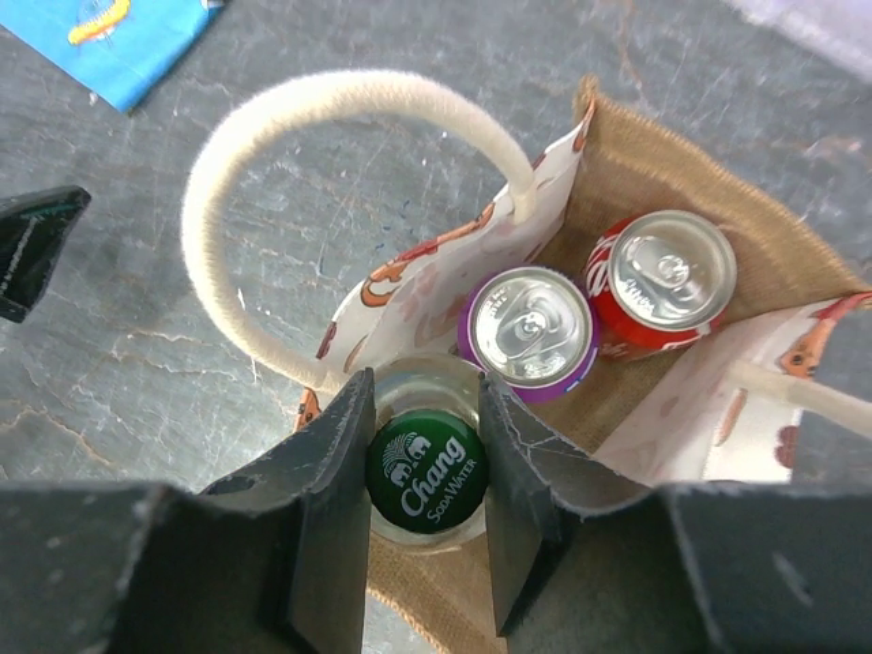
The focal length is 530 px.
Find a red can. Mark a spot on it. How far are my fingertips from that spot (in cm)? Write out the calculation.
Where the fingertips would meet: at (429, 389), depth ≈ 14.9 cm
Red can: at (661, 269), depth ≈ 23.2 cm
Forward = object depth − fingertip depth = 23.2 − 14.9 = 8.3 cm
Right of the fingertips ≈ 10.1 cm
Down from the fingertips ≈ -4.3 cm
Straight-line distance = √(forward² + right² + down²) = √(8.3² + 10.1² + (-4.3)²) = 13.8 cm
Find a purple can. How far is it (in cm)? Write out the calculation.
Position in the image: (527, 330)
Edge pixels: (475, 288), (588, 370)
Apparent span = √((588 − 475)² + (370 − 288)²) = 140 px
Physical span ≈ 6.2 cm
Depth = focal length × physical span ÷ apparent span = 530 × 6.2 ÷ 140 = 23.5 cm
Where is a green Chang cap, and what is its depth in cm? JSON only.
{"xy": [425, 457], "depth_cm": 8.9}
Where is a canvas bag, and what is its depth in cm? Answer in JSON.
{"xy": [641, 169], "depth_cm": 22.7}
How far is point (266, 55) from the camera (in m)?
0.395
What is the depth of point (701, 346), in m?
0.295
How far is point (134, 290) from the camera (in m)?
0.380
